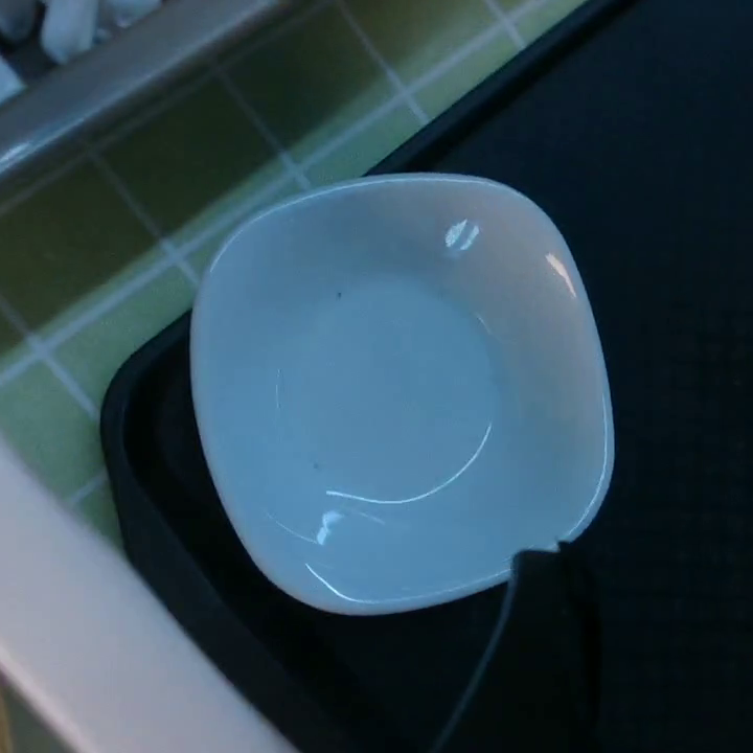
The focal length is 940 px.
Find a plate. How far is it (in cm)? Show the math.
Location: (403, 385)
Edges: (347, 183), (454, 598)
Size in pixels = sqrt((454 - 347)^2 + (598 - 183)^2) = 429 px
Physical size: about 13.0 cm
Depth = focal length * physical size / size in pixels = 940 * 13.0 / 429 = 28.5 cm
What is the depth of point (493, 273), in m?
0.314
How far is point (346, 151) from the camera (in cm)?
32.2
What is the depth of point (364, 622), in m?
0.302
